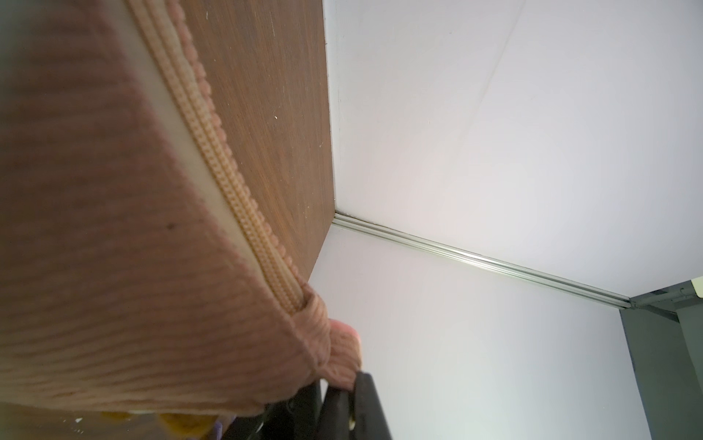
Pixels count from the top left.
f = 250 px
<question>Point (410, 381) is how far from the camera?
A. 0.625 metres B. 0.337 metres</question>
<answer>A.</answer>
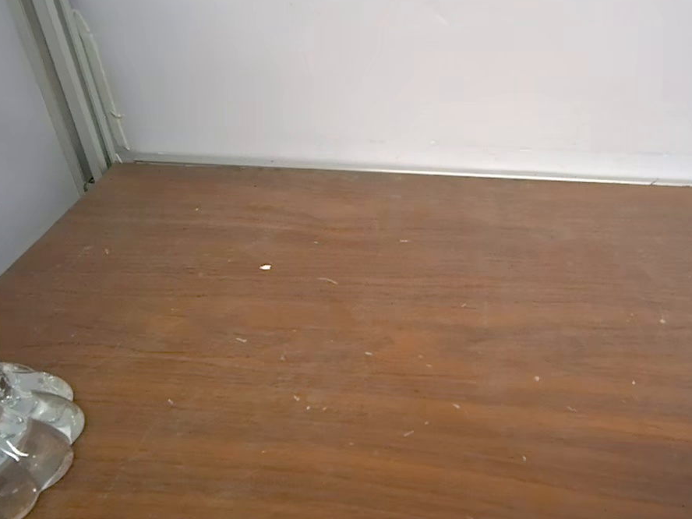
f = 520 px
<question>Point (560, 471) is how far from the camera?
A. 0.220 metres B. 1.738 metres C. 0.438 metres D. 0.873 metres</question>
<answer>A.</answer>
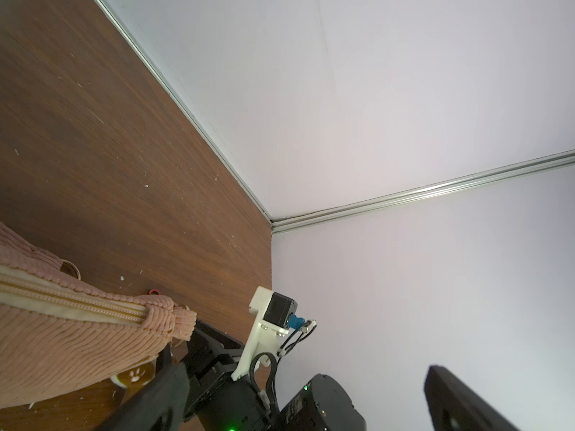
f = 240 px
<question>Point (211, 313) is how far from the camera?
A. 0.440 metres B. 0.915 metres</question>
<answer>A.</answer>
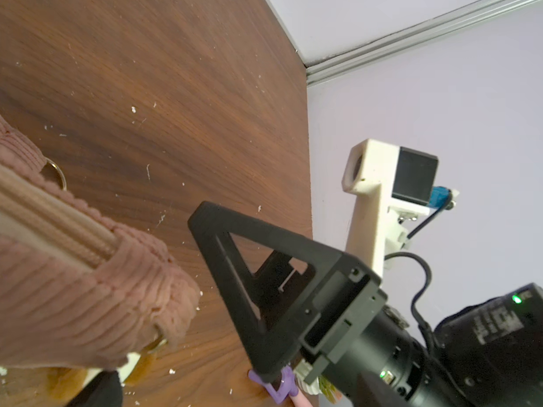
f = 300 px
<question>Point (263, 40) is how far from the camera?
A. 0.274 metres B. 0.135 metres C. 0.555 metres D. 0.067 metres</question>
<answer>C.</answer>
